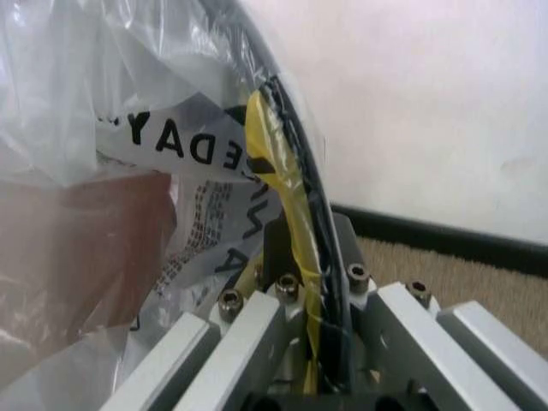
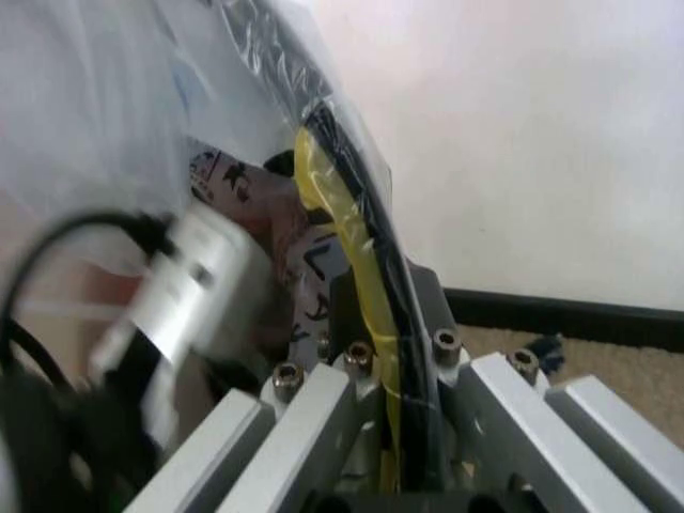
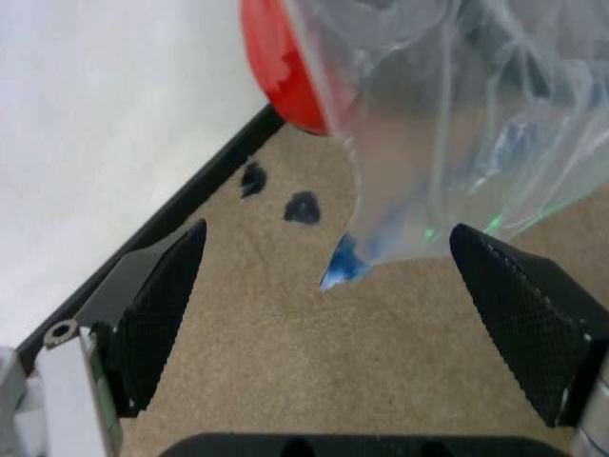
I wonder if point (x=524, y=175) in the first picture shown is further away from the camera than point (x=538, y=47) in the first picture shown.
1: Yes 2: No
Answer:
1
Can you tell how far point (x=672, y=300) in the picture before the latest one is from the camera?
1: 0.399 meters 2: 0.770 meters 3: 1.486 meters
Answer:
1
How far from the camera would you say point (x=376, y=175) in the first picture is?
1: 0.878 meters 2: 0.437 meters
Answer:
2
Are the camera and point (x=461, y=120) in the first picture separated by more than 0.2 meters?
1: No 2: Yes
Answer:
2
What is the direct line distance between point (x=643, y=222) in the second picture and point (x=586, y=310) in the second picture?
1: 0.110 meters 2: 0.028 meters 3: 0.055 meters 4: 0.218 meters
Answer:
1
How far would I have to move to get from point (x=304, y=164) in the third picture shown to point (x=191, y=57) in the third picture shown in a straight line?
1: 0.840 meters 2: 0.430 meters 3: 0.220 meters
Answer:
3
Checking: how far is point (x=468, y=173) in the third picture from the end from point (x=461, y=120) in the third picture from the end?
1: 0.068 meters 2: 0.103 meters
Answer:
1
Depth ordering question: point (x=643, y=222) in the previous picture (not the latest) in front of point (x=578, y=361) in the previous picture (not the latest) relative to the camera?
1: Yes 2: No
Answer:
1
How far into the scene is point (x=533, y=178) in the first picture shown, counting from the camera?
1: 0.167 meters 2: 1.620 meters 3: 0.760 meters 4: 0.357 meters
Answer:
4
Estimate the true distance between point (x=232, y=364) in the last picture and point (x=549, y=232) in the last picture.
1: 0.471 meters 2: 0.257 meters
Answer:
1
